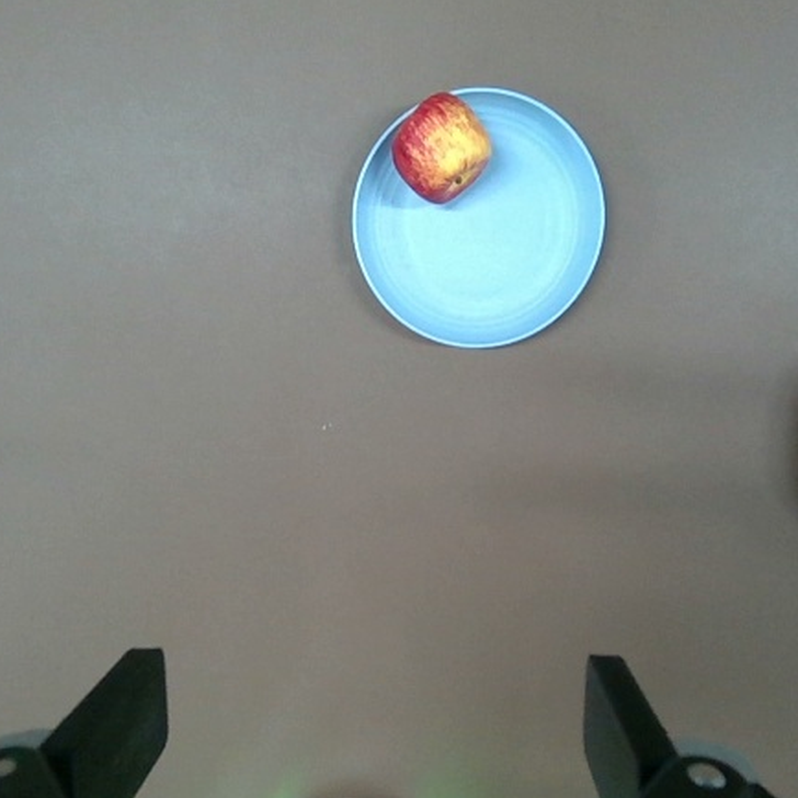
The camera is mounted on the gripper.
Find the distance between the apple seen at (442, 148) and the blue plate seen at (478, 271). Reply in plain English.
Answer: Around 4.5 inches, point to point.
Before the grasp: does the apple fit within a 6 inches grip aperture? (Y/N)
Answer: Y
For this image, determine the depth of the apple. Reply in plain English.
Answer: About 19.9 inches.
Estimate the camera's range to the blue plate. Reply in plain English.
Answer: Depth: 23.2 inches.
